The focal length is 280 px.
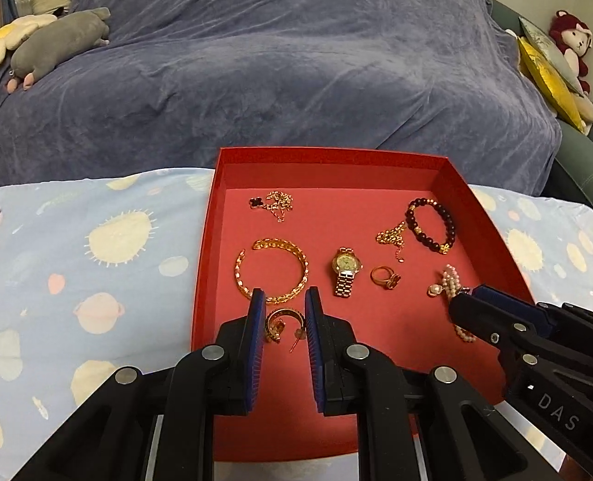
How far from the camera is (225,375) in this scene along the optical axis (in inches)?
2.92

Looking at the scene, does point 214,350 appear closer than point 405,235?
Yes

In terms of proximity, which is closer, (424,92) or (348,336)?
(348,336)

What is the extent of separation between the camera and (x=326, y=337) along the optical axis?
0.289ft

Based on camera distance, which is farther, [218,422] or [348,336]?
[218,422]

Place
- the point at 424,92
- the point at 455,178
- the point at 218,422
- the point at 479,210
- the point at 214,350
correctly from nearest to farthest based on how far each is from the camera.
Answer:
the point at 214,350 → the point at 218,422 → the point at 479,210 → the point at 455,178 → the point at 424,92

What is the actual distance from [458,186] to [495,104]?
2.396ft

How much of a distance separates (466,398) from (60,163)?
963 mm

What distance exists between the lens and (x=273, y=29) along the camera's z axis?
2.471 ft

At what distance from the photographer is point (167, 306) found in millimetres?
191

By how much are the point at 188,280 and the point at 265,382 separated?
96mm

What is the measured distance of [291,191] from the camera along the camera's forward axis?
0.283 m

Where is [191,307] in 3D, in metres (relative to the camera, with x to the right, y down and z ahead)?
(-0.075, 0.049, 0.194)

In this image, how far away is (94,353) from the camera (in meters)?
0.155

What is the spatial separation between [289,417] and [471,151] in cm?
85.9

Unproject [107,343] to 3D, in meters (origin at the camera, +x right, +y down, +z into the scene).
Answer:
(-0.134, 0.076, 0.163)

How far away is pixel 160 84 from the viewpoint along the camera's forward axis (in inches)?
22.07

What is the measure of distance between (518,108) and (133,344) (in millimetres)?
1177

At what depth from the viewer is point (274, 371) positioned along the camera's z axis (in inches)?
6.81

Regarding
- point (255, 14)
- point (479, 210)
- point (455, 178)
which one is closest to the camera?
point (479, 210)

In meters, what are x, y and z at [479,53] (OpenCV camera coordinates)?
(0.779, -0.767, 0.822)

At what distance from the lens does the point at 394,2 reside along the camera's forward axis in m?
0.785

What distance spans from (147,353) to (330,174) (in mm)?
227
